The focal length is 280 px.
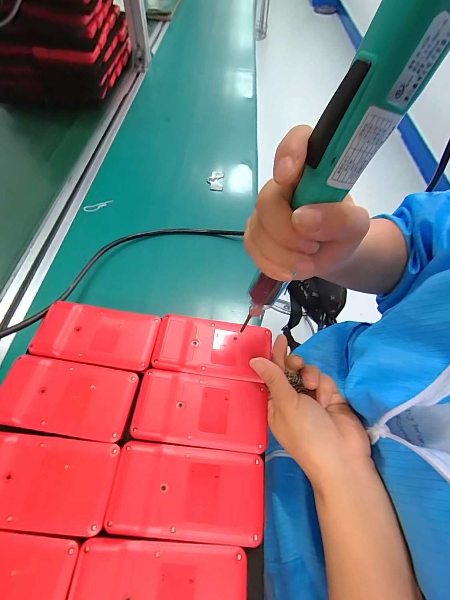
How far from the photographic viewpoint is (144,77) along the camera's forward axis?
790mm

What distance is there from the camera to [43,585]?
191 mm

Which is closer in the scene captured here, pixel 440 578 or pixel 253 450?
pixel 440 578

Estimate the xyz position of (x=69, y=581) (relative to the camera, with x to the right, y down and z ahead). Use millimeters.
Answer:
(-107, 192, 192)

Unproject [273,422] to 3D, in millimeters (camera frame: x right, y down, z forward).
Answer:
(43, 110, 251)

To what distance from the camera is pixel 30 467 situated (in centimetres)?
22.6

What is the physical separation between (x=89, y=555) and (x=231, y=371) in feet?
0.56

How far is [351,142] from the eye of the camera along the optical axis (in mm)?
142

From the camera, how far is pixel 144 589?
0.19 metres

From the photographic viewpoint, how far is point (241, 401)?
26.6 centimetres

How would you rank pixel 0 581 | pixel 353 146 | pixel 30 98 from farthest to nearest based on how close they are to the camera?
pixel 30 98
pixel 0 581
pixel 353 146

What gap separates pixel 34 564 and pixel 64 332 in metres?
0.18

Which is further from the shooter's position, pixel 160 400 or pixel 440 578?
pixel 160 400

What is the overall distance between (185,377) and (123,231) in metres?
0.81

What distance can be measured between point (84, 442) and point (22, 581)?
0.09 meters

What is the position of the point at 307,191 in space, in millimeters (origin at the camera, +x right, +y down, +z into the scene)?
(49, -64, 166)

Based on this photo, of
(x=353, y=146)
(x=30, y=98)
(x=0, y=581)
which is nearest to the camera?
(x=353, y=146)

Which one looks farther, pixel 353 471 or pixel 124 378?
pixel 124 378

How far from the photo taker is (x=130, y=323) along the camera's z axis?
29.9cm

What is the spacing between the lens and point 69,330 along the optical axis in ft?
0.95

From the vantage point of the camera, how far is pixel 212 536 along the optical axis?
8.39 inches

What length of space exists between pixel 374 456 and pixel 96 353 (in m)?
0.26

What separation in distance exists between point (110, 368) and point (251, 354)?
139 millimetres
